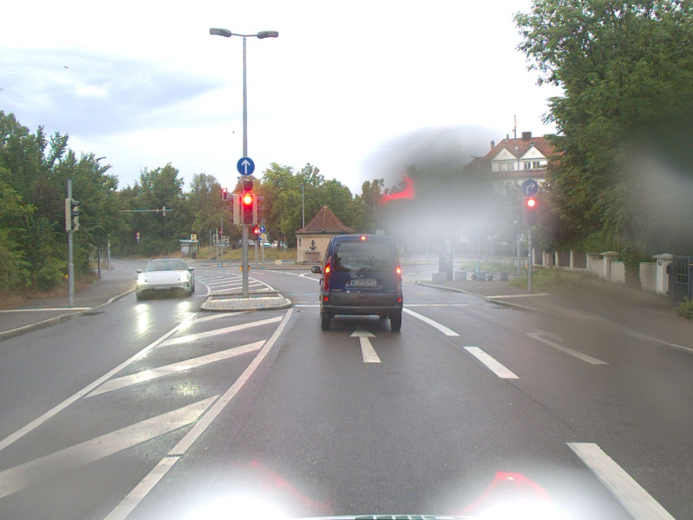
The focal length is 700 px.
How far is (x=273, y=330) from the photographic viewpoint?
45.8 ft

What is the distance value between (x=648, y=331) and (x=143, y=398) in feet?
31.1

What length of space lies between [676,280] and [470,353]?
9.11 m

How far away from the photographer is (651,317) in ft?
49.9

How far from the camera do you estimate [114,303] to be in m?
24.2

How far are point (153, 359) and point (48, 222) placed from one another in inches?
786

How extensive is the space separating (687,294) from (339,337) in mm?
8123

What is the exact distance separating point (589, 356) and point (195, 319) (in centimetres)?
949

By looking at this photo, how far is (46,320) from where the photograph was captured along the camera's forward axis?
679 inches

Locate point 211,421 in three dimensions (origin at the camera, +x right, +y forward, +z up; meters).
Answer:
(-1.25, 6.53, -1.42)

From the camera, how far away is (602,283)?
70.1 ft

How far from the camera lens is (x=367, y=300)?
43.6 ft

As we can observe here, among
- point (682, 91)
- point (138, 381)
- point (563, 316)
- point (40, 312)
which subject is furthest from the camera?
point (40, 312)

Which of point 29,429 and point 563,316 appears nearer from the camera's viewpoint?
point 29,429

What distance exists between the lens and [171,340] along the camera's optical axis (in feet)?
42.2

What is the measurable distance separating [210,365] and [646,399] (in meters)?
5.62

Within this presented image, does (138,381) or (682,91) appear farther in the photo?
(682,91)

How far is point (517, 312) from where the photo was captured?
1799cm

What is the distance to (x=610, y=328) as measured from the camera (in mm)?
13853

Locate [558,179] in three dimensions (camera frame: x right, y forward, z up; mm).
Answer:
(7622, 24918, 2777)

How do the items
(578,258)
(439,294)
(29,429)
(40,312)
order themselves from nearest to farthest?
(29,429) < (40,312) < (439,294) < (578,258)

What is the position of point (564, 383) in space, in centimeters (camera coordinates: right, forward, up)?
(262, 832, -141)

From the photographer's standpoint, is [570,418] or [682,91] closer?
[570,418]
